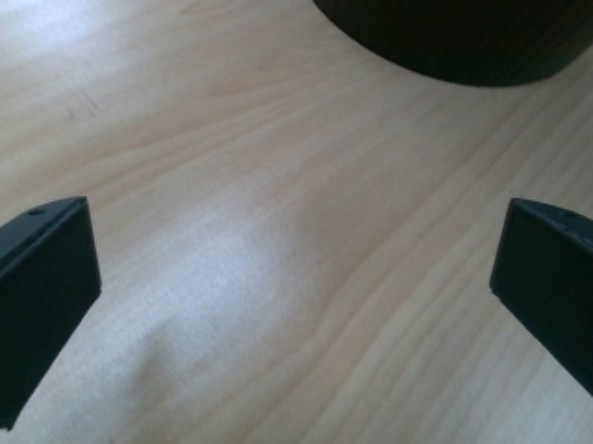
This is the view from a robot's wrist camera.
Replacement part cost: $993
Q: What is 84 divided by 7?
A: 12
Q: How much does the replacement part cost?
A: The replacement part costs $993.
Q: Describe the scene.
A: A close view looks down on a pale surface with a wood-grain pattern and a soft patch of glare. Two dark gripper fingers reach in from the left and right edges. Part of a dark object with a curved edge shows at the top right.
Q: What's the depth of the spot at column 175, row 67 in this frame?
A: 0.194 metres.
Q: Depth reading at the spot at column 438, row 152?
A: 0.200 metres.
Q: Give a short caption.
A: Open gripper over pale wood grain
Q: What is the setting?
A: A light wood-grain surface
